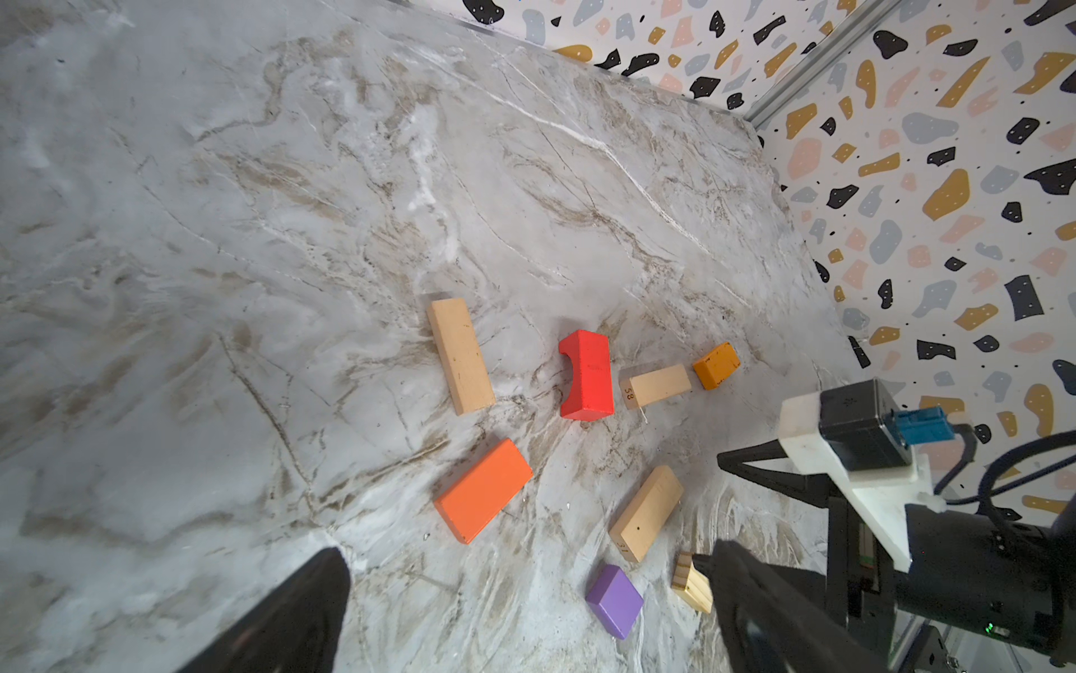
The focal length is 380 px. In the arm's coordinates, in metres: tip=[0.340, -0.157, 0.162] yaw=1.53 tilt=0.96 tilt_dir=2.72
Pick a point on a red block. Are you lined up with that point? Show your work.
Red block: pixel (588, 405)
Where the gripper would land if lowered vertically: (403, 548)
Offset right in the image ≈ 0.117 m
Offset up in the image ≈ 0.086 m
Image right, in the arm's axes = (cos(yaw), sin(yaw)) = (cos(1.53), sin(1.53)) = (0.041, 0.999)
Image up, in the arm's axes = (-sin(yaw), cos(yaw)) = (-0.999, 0.041)
Move = offset right × image right + offset up × image up = 0.117 × (0.041, 0.999) + 0.086 × (-0.999, 0.041) = (-0.081, 0.120) m
Goal = tip + move = (0.340, -0.157) + (-0.081, 0.120) = (0.259, -0.037) m
Length of the move = √((-0.081)² + 0.120²) = 0.145 m
Lined up (within 0.02 m)? 0.145 ≥ 0.02, so no
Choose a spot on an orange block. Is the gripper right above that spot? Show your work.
Orange block: pixel (472, 501)
Where the gripper would land if lowered vertically: (403, 548)
Offset right in the image ≈ 0.036 m
Offset up in the image ≈ 0.023 m
Image right, in the arm's axes = (cos(yaw), sin(yaw)) = (cos(1.53), sin(1.53)) = (0.041, 0.999)
Image up, in the arm's axes = (-sin(yaw), cos(yaw)) = (-0.999, 0.041)
Move = offset right × image right + offset up × image up = 0.036 × (0.041, 0.999) + 0.023 × (-0.999, 0.041) = (-0.022, 0.037) m
Goal = tip + move = (0.340, -0.157) + (-0.022, 0.037) = (0.318, -0.120) m
Length of the move = √((-0.022)² + 0.037²) = 0.043 m
Lined up (within 0.02 m)? 0.043 ≥ 0.02, so no
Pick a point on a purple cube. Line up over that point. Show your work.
Purple cube: pixel (614, 599)
Where the gripper would land if lowered vertically: (403, 548)
Offset right in the image ≈ 0.140 m
Offset up in the image ≈ -0.033 m
Image right, in the arm's axes = (cos(yaw), sin(yaw)) = (cos(1.53), sin(1.53)) = (0.041, 0.999)
Image up, in the arm's axes = (-sin(yaw), cos(yaw)) = (-0.999, 0.041)
Move = offset right × image right + offset up × image up = 0.140 × (0.041, 0.999) + (-0.033) × (-0.999, 0.041) = (0.039, 0.139) m
Goal = tip + move = (0.340, -0.157) + (0.039, 0.139) = (0.379, -0.018) m
Length of the move = √(0.039² + 0.139²) = 0.144 m
Lined up before the move (within 0.02 m)? 0.144 ≥ 0.02, so no
